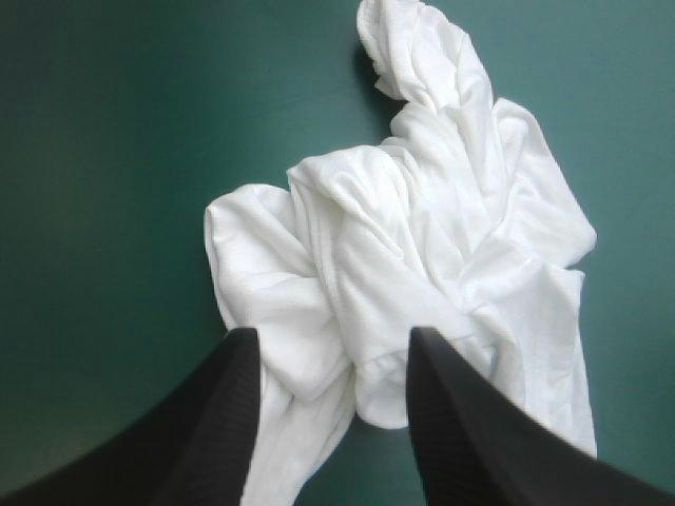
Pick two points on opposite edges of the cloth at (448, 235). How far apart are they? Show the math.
Physical size ≈ 21.9 cm
Endpoints: (212, 268), (584, 216)
Size in the image = √((584 - 212)² + (268 - 216)²) = 376 px
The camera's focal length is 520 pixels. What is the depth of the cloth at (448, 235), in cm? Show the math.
Distance = focal length × physical size / size in the image = 520 × 21.9 / 376 = 30.3 cm
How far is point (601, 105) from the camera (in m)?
0.345
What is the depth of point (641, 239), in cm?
31.1
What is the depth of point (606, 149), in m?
0.333
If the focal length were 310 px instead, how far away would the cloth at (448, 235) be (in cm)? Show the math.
Distance = focal length × physical size / size in the image = 310 × 21.9 / 376 = 18.1 cm
